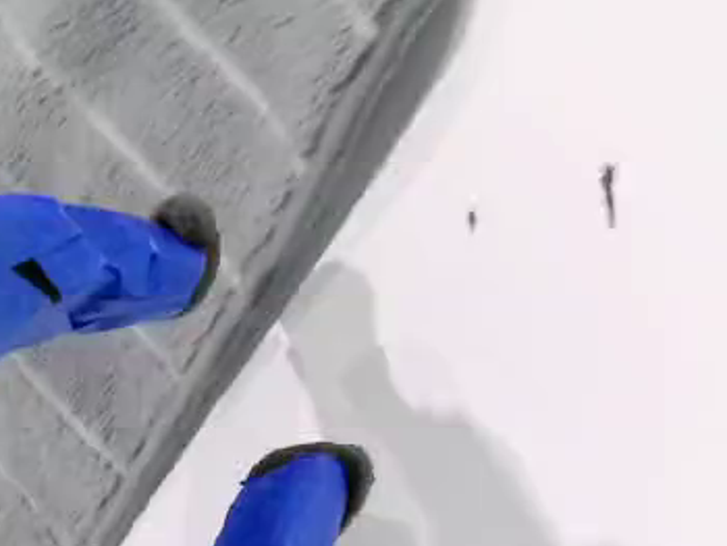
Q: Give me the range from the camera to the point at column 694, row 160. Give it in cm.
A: 14.1
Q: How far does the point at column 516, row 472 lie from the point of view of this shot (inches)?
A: 6.4
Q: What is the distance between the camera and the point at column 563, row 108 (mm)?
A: 150
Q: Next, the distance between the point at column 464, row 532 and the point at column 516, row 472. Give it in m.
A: 0.016
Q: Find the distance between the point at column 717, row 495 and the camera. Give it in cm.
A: 14.4
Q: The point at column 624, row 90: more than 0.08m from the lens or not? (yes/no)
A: yes
